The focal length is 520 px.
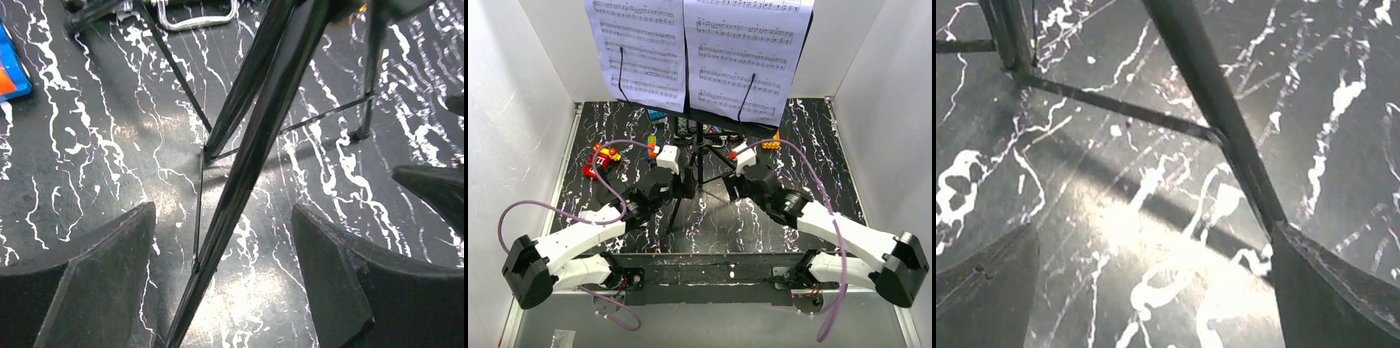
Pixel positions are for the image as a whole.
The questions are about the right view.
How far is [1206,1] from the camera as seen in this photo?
0.346 m

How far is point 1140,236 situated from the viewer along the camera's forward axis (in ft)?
1.008

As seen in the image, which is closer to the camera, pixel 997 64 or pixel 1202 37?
pixel 1202 37

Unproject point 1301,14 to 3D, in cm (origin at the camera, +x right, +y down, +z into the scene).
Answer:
(9.2, -11.0, 35.4)

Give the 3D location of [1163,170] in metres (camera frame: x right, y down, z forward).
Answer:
(-0.003, -0.002, 0.317)

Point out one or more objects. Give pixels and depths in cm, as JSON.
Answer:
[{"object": "stand leg", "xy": [1172, 33], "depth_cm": 15.1}]

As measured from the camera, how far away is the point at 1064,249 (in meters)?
0.299

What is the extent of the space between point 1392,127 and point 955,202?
0.923 feet

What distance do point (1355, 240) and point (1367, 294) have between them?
0.809 ft

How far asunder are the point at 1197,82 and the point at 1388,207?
0.720 feet

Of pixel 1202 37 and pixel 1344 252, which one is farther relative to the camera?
pixel 1344 252

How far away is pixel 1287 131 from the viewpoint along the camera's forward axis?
1.097ft

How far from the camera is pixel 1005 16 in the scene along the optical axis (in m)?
0.234

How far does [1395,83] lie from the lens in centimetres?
35.3

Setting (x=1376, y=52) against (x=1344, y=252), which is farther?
(x=1376, y=52)

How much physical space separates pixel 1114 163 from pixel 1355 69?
0.579 feet

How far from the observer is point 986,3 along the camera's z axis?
0.220 meters

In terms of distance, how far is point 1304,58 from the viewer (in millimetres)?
347
